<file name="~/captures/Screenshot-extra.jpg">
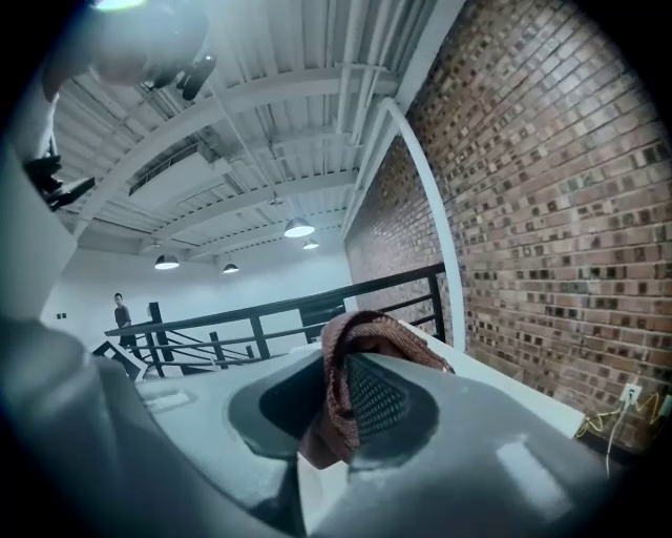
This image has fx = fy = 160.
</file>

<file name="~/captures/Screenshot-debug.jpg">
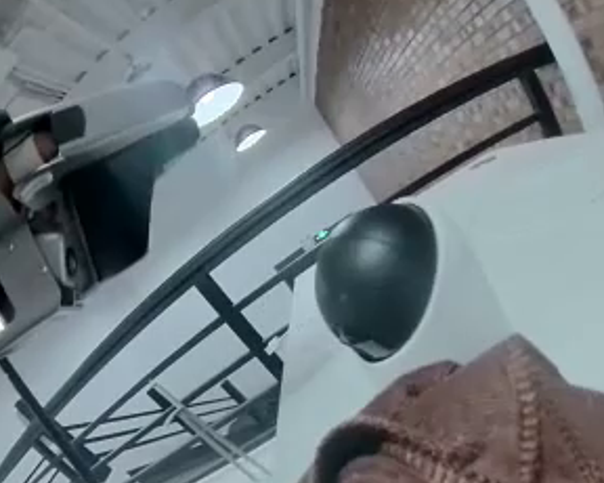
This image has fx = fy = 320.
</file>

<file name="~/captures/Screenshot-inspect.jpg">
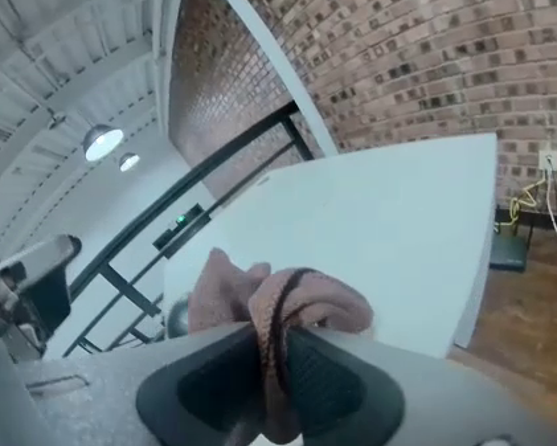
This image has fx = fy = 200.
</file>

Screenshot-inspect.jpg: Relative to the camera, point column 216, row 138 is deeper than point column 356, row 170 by 2.36 m.
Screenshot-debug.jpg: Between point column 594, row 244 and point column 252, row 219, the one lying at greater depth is point column 252, row 219.
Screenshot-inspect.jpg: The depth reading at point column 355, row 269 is 0.22 m.
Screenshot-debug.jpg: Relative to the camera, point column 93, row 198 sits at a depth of 0.21 m.
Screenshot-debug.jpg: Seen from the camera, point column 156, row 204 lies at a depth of 5.65 m.
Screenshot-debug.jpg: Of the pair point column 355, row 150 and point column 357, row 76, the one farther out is point column 357, row 76.
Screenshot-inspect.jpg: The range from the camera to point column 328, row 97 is 1.09 m.
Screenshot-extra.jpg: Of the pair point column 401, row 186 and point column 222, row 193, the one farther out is point column 222, row 193.
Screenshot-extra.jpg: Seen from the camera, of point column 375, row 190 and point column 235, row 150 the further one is point column 375, row 190.
